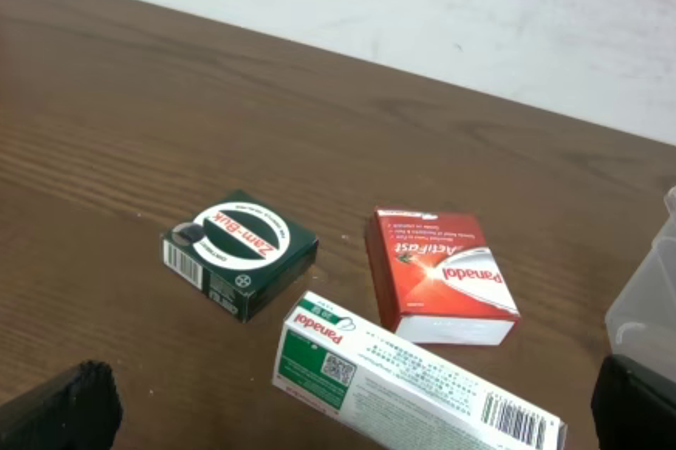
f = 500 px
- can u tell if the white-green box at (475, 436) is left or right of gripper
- I'd say right.
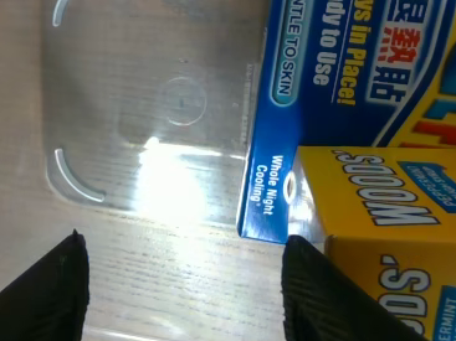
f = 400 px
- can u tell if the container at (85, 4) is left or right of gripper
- I'd say left.
